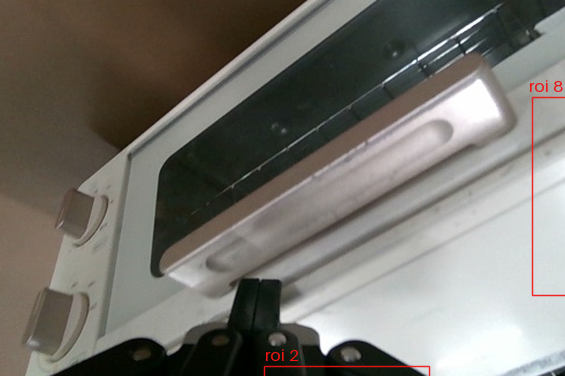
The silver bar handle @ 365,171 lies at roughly 14.4 cm from the camera.
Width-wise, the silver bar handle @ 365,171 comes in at 2.6 cm.
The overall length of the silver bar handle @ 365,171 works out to 13.2 cm.
